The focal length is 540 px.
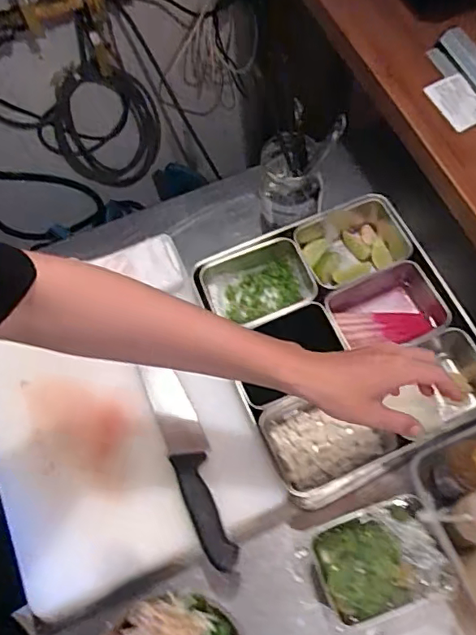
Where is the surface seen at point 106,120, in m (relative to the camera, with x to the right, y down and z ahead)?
(-0.293, -0.438, 1.305)

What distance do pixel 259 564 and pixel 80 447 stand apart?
0.844ft

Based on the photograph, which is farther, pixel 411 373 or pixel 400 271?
pixel 400 271

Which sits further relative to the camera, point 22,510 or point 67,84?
point 67,84

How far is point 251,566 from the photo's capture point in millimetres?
616

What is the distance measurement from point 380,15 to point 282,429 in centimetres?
58.7

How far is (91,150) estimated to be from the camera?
1356mm

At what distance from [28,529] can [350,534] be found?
14.68 inches

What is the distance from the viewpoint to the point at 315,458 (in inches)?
25.31

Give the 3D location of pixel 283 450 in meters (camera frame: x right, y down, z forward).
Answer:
(0.057, 0.165, 0.653)

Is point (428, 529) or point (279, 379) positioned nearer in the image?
point (279, 379)

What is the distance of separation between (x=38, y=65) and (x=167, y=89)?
0.26m

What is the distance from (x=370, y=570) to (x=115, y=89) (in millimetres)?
1090

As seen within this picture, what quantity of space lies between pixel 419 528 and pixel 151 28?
105.3cm

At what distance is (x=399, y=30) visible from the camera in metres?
0.76

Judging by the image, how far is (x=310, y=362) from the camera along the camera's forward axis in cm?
49.0

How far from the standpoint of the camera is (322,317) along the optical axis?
69.2 cm

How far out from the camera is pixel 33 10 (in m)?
0.99

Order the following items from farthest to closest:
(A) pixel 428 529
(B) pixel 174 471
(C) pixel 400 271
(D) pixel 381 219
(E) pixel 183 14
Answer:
(E) pixel 183 14
(D) pixel 381 219
(C) pixel 400 271
(B) pixel 174 471
(A) pixel 428 529

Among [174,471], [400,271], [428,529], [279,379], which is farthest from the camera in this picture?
[400,271]

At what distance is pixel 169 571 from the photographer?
619 mm

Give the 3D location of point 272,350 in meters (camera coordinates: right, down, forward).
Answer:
(0.032, 0.031, 0.489)

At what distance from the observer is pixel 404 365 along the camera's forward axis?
0.49 meters
